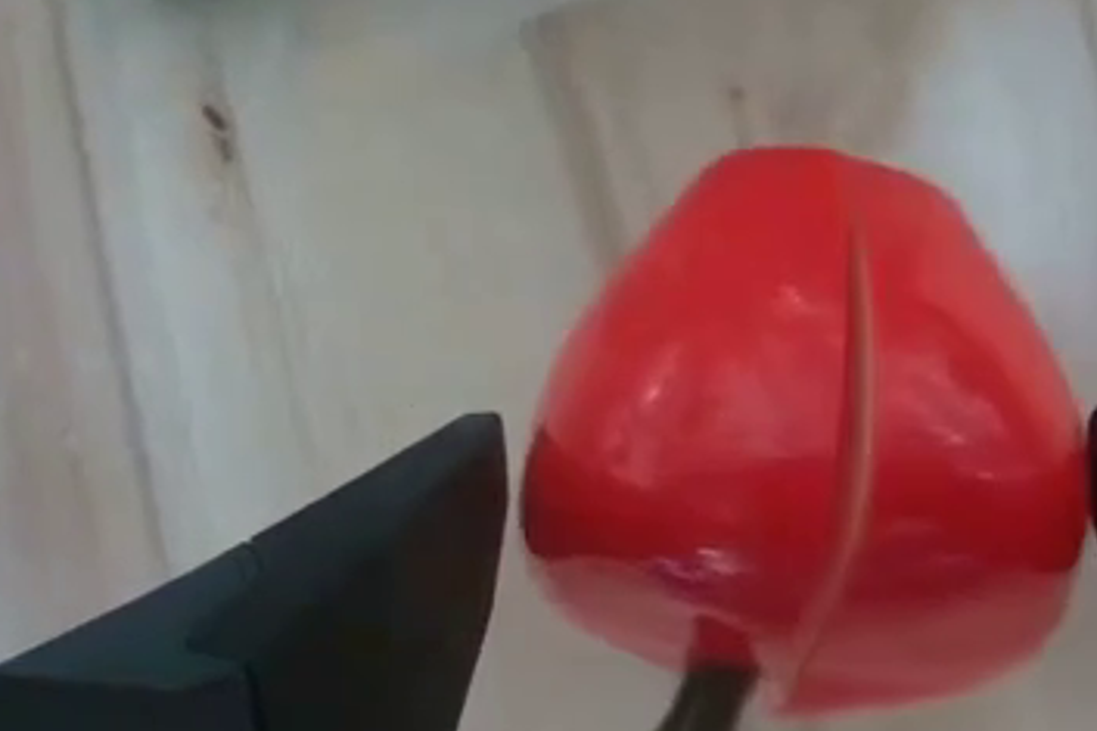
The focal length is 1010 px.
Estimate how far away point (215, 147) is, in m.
0.160
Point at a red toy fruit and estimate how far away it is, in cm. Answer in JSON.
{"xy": [794, 440], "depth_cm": 8.7}
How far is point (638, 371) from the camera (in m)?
0.092
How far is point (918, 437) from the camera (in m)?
0.087
